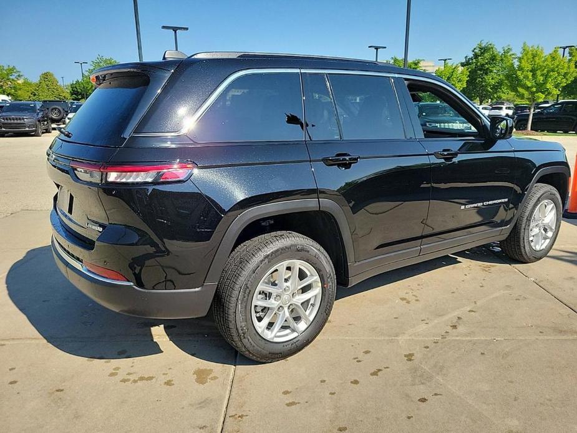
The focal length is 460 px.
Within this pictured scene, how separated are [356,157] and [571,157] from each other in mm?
12932

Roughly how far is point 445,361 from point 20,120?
2301cm

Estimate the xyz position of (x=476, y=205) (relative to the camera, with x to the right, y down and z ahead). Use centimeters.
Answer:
(156, -9, 385)

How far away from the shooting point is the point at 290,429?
232cm

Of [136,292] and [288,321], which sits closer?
[136,292]

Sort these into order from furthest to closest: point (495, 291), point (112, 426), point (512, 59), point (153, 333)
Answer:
point (512, 59)
point (495, 291)
point (153, 333)
point (112, 426)

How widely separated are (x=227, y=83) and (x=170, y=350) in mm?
1765

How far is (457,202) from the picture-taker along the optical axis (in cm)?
369

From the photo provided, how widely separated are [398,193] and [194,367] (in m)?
1.80

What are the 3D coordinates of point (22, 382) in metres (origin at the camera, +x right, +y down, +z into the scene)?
(-1.56, 0.97, 2.71)

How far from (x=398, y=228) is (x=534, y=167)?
179 centimetres

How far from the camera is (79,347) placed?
3107 mm

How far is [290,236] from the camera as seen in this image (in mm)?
2852

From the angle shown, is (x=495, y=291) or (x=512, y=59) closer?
(x=495, y=291)

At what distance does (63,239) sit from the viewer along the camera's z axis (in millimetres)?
2898

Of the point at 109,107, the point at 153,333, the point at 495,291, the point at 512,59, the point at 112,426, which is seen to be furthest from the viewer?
the point at 512,59

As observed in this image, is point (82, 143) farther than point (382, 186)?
No

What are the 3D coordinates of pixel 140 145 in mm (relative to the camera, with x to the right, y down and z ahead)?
(-762, -365, 2391)

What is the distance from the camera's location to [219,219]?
2480 mm

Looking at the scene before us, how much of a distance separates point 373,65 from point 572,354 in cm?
236

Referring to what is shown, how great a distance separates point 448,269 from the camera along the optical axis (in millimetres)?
4516

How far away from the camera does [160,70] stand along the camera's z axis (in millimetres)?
2572

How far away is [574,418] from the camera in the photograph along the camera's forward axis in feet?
7.76
